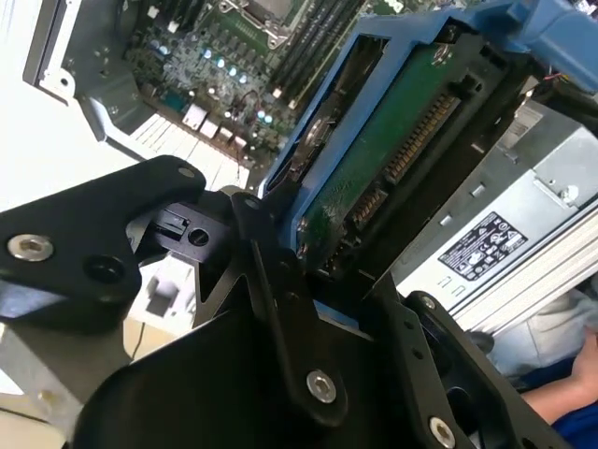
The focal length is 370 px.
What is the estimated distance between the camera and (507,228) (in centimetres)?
31.8

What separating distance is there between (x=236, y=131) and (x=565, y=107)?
32.5cm

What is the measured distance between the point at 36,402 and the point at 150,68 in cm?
39.7

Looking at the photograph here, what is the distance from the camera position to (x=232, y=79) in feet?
1.296

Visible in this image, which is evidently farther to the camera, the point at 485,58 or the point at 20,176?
the point at 20,176

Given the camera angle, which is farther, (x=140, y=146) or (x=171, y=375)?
(x=140, y=146)

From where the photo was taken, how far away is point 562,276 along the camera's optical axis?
34.7 cm

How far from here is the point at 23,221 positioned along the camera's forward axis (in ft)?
0.227

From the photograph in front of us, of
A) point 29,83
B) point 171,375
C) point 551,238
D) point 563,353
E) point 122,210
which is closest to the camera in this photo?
point 171,375

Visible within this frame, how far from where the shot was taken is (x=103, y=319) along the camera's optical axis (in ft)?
0.216

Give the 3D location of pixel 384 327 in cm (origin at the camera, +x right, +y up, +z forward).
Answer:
(2.3, -2.8, 9.7)

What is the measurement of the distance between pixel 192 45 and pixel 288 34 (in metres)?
0.100

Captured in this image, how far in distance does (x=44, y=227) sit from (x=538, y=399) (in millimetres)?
1057

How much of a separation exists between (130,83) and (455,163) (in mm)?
338

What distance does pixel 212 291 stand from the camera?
104 mm

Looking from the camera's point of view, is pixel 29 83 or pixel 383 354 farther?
pixel 29 83

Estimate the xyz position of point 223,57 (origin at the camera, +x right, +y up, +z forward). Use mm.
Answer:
(-77, 172, 384)

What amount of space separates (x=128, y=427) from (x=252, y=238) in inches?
2.13

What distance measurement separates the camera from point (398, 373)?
0.082 meters

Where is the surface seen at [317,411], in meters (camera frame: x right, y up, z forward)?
(0.003, -0.031, 0.061)

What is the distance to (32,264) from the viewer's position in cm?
6.3

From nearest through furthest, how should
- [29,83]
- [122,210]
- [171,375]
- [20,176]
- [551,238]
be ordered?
[171,375]
[122,210]
[29,83]
[551,238]
[20,176]

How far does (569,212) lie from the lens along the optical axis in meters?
0.308
